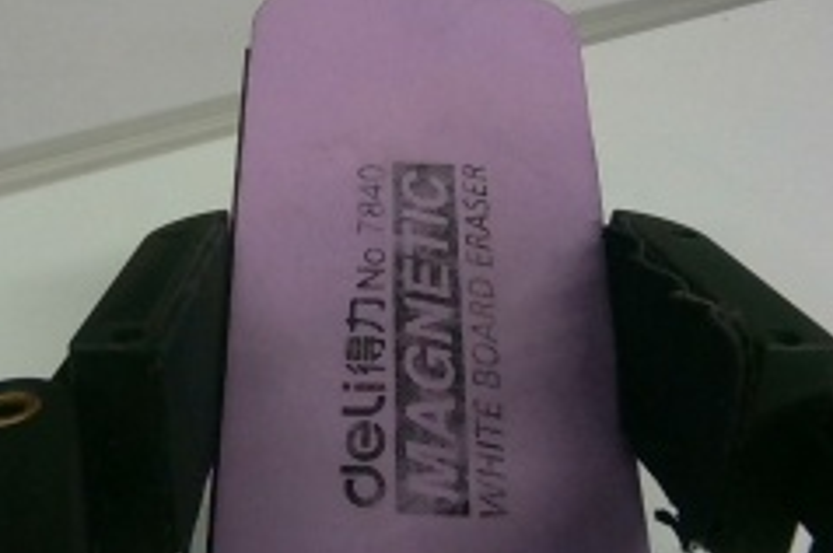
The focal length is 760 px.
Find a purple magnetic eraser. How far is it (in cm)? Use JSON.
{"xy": [432, 523], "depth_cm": 7.8}
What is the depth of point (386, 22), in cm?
10.5
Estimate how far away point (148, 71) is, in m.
0.280
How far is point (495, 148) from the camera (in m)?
0.097
